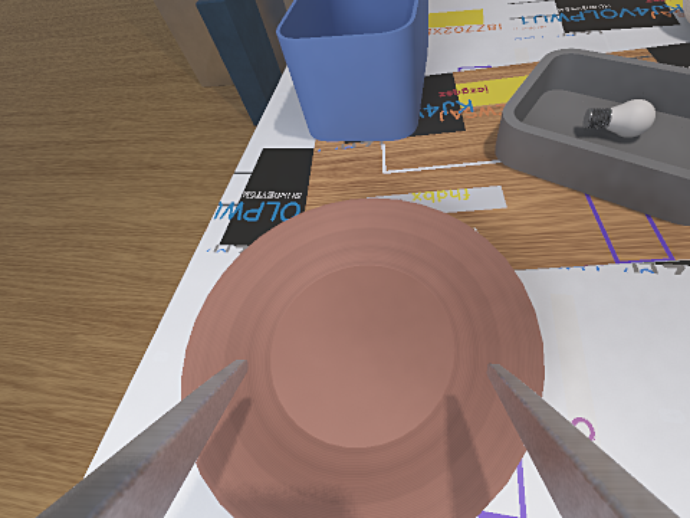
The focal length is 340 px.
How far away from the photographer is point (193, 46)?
5.144 feet

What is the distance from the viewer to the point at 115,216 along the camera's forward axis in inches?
52.08

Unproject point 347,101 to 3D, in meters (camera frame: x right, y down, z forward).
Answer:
(0.004, -0.121, 0.266)

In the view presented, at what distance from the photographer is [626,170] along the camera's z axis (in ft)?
0.630

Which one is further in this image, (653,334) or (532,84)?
(532,84)

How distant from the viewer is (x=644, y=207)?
0.200 meters

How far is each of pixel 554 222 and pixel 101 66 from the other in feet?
8.593

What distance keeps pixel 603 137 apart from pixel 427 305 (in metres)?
0.191

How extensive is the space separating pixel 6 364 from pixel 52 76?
1.848 meters

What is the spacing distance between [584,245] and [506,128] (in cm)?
9.3

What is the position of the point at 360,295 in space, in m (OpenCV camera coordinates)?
(0.011, 0.022, 0.209)

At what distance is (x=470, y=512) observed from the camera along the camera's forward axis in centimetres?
12.6

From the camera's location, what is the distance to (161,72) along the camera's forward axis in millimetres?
1904

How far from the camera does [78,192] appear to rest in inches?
57.07

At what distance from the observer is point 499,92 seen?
295mm
